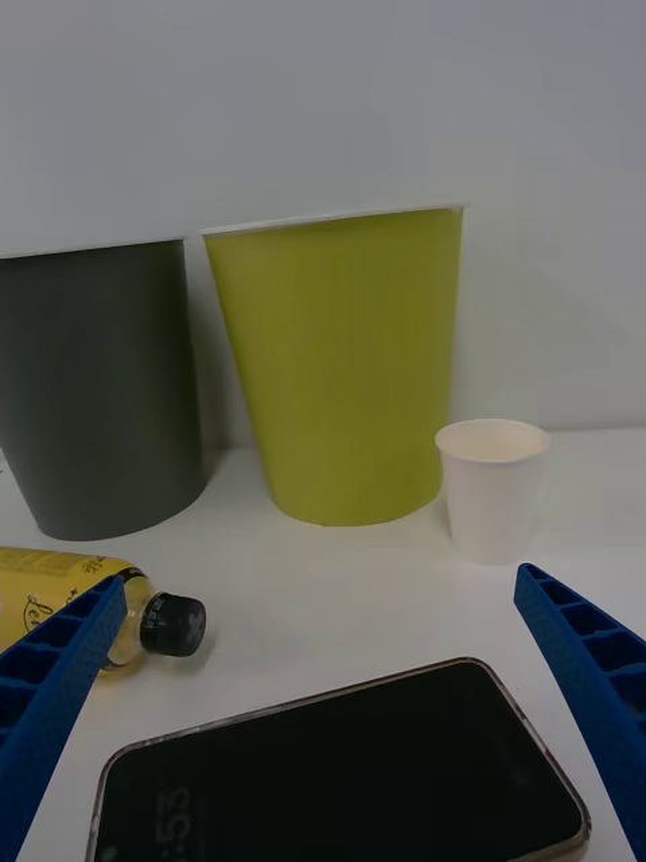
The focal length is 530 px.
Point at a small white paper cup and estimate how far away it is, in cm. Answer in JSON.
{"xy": [491, 482], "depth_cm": 32.4}
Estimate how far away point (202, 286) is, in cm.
53.0
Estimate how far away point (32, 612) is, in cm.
27.3
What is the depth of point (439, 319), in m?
0.38
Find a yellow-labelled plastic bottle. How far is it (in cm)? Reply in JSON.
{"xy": [27, 587], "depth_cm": 28.1}
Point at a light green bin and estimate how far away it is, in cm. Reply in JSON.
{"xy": [343, 360], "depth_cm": 36.2}
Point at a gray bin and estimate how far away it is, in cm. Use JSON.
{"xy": [100, 399], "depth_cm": 39.5}
